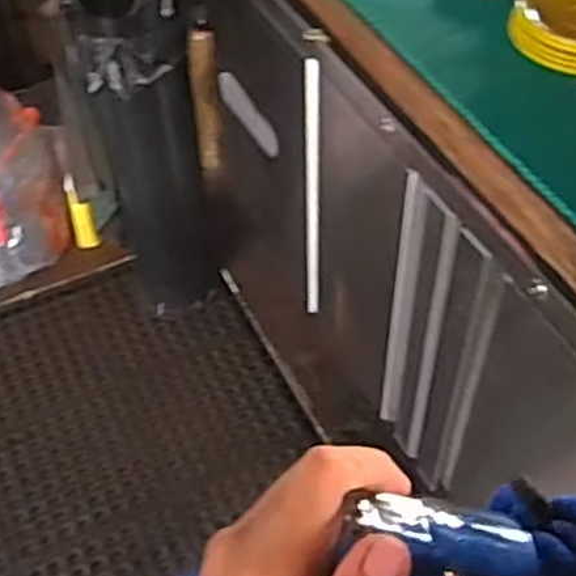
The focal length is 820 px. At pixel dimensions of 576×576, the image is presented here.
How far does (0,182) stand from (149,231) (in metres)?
0.332

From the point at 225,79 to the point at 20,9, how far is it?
0.945 m

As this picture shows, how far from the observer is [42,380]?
1.865 meters

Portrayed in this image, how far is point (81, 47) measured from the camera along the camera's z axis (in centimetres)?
149.4

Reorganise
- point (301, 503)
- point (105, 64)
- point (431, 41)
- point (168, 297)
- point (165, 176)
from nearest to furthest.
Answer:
point (301, 503) < point (431, 41) < point (105, 64) < point (165, 176) < point (168, 297)

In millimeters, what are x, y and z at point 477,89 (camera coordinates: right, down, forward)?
(206, -215, 874)

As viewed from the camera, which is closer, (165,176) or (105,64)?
(105,64)

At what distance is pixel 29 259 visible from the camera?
1.998 m

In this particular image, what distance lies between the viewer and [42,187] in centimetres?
195.1

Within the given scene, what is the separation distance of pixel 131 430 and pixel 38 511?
239 millimetres

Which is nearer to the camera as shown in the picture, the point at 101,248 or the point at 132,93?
the point at 132,93

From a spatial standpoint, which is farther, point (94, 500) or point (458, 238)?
point (94, 500)

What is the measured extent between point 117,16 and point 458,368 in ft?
2.709

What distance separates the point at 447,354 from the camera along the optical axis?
1209 millimetres

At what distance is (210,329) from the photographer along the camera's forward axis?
6.358ft

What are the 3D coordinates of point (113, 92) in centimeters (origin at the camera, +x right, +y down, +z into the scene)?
(-30.7, -34.8, 148.7)

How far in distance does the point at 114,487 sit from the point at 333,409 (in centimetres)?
47.6

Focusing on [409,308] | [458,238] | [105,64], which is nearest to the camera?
[458,238]

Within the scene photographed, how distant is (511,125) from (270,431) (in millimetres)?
1060

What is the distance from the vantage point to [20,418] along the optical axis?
1.803m

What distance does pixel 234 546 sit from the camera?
31.5 cm

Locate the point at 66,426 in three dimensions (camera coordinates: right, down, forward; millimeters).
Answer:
(-467, 293, 1786)

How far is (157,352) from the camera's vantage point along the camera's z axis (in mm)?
1900
